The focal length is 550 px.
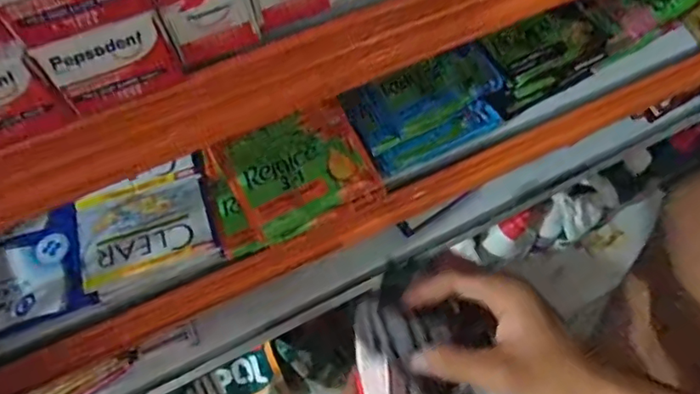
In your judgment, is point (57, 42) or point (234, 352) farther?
point (234, 352)

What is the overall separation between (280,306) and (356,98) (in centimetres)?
24.5

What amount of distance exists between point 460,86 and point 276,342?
0.36 m

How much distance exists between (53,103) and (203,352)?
1.267 feet

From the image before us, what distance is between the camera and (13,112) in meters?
0.19

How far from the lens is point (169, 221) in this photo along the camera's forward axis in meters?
0.38

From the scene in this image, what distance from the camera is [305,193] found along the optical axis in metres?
0.38

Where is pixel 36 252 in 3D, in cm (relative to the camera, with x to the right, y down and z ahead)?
(-21.7, 3.9, 38.0)

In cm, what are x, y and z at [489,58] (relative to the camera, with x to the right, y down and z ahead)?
(10.5, -10.4, 41.1)

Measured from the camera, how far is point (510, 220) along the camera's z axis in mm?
669

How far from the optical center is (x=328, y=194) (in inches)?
14.73

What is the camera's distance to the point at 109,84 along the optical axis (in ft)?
0.65

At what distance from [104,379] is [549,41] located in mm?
471

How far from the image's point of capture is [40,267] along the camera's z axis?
375 millimetres

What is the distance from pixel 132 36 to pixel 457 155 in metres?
0.29

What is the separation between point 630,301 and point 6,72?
584 mm

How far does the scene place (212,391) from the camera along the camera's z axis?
643 millimetres

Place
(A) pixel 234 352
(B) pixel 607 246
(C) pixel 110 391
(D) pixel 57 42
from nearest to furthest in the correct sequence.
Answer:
(D) pixel 57 42 → (C) pixel 110 391 → (A) pixel 234 352 → (B) pixel 607 246

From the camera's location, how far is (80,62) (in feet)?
0.61

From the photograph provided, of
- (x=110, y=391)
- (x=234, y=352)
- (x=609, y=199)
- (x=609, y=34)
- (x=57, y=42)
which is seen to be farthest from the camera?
(x=609, y=199)

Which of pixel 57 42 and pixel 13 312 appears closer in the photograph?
pixel 57 42

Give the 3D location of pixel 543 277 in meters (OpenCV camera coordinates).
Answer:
(0.314, 0.130, 0.888)

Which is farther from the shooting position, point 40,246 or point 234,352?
point 234,352
